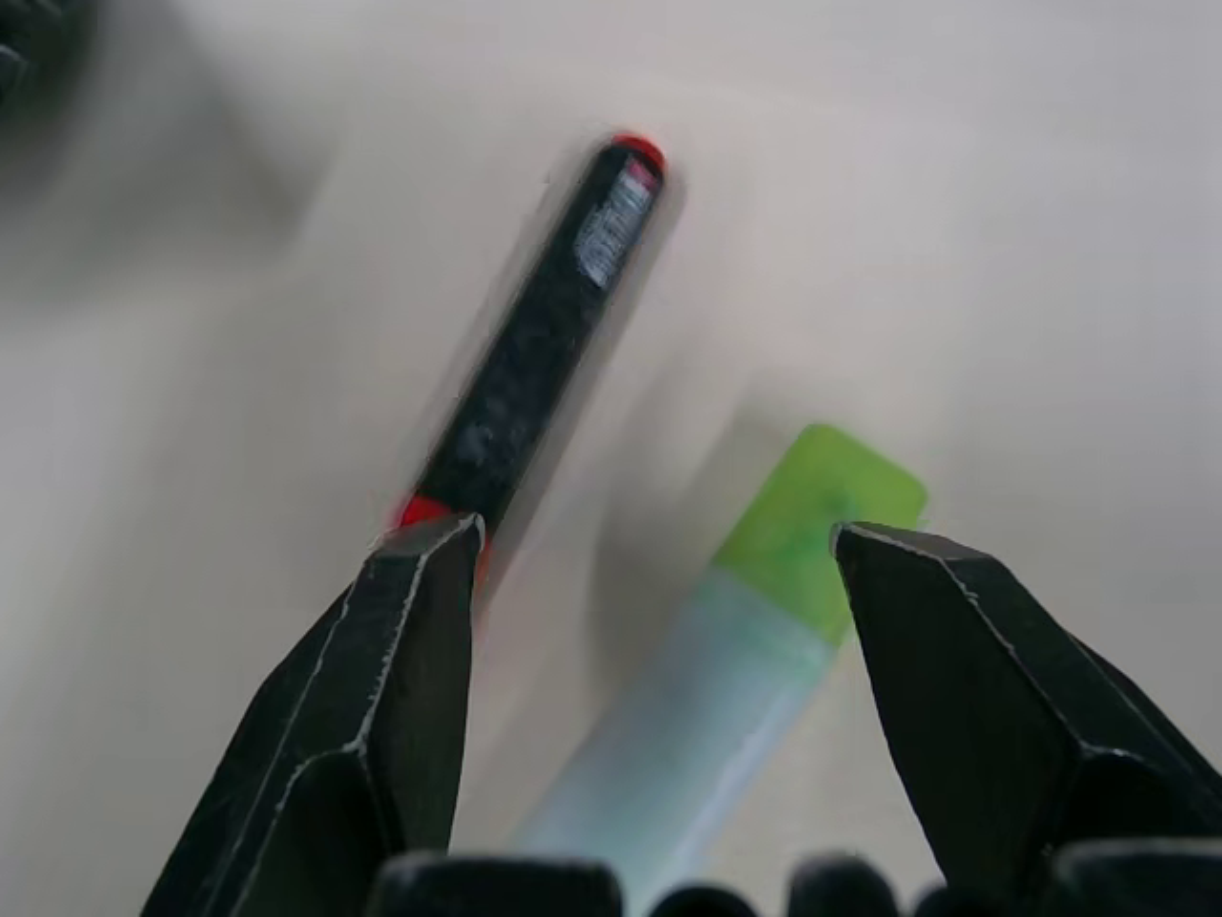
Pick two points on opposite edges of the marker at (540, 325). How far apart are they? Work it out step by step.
Physical size ≈ 1.8 cm
Edges: (509, 309), (585, 348)
Size in pixels = √((585 - 509)² + (348 - 309)²) = 85 px
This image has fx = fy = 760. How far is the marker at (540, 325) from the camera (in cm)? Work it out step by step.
Depth = focal length × physical size / size in pixels = 760 × 1.8 / 85 = 16.1 cm
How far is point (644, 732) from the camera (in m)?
0.142
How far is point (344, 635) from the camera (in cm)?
6.7
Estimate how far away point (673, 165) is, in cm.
19.1
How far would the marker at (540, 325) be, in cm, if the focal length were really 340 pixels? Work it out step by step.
Depth = focal length × physical size / size in pixels = 340 × 1.8 / 85 = 7.2 cm
